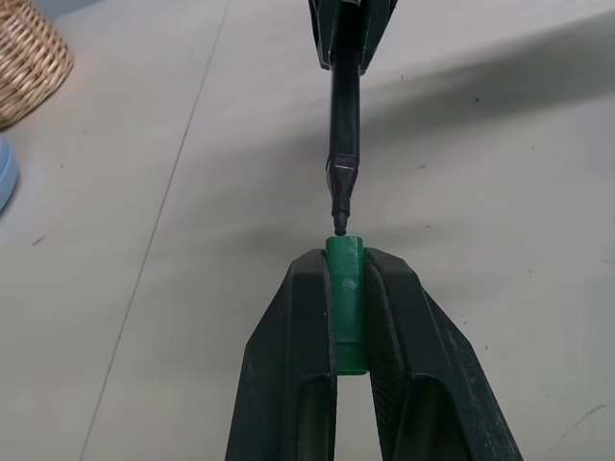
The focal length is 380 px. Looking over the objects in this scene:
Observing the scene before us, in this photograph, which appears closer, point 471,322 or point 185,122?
point 471,322

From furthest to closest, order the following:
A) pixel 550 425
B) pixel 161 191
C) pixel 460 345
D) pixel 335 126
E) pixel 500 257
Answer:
pixel 161 191, pixel 500 257, pixel 550 425, pixel 335 126, pixel 460 345

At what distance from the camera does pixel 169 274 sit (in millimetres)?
256

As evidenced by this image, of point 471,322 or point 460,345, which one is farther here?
point 471,322

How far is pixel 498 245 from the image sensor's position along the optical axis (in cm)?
19.1

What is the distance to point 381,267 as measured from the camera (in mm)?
83

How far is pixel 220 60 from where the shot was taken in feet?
1.330

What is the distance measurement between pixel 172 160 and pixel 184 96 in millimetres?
98

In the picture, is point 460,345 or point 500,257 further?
point 500,257

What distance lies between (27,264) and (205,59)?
0.895ft

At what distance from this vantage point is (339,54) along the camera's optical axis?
123 millimetres

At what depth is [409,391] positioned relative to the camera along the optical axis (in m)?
0.061

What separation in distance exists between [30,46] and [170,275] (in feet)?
1.437

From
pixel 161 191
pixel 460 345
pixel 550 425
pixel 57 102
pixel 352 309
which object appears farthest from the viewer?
pixel 57 102

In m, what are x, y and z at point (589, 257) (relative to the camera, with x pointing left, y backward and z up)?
(-0.131, -0.175, -0.012)

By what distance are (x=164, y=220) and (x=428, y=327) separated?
0.258 metres

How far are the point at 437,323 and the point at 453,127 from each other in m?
0.206

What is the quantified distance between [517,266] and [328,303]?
148 mm

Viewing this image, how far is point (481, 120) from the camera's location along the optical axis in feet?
0.786

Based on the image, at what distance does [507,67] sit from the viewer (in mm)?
260

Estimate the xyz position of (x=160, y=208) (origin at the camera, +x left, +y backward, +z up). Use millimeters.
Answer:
(116, -297, 18)

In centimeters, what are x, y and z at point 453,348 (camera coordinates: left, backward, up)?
(-2.5, -6.5, -2.0)

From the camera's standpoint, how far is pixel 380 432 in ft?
0.244
